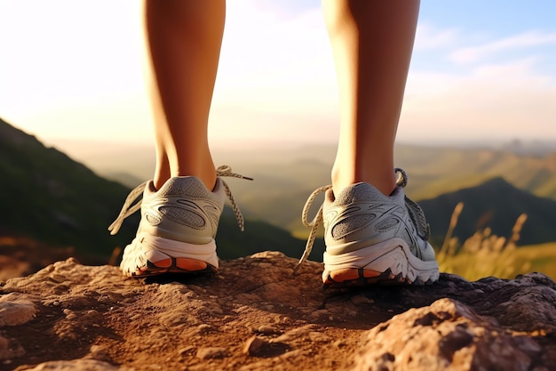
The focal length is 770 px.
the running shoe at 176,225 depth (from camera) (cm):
62.1
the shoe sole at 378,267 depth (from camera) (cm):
58.7
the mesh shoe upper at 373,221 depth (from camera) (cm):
59.4
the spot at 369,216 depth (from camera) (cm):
59.3
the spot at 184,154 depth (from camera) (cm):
63.9
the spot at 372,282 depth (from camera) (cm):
59.3
